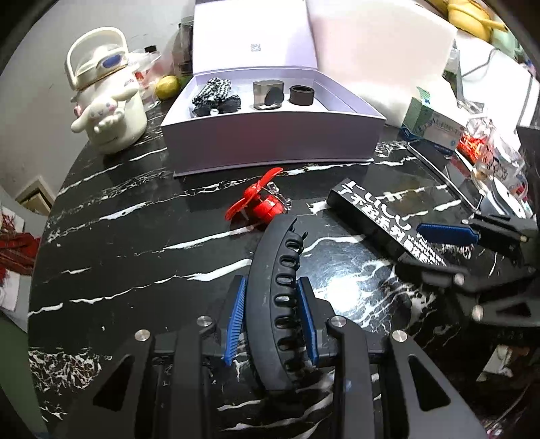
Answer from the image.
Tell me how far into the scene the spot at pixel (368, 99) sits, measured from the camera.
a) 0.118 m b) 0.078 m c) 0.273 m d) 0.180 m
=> c)
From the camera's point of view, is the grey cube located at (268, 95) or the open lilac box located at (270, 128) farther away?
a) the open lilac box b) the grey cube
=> b)
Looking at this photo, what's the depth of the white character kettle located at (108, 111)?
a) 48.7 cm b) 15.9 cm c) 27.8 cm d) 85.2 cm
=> b)
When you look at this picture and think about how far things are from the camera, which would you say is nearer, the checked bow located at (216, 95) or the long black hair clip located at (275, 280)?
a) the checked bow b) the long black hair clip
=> b)
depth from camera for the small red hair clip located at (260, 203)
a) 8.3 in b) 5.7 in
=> b)
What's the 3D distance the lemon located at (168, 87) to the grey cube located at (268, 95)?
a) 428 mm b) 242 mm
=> b)
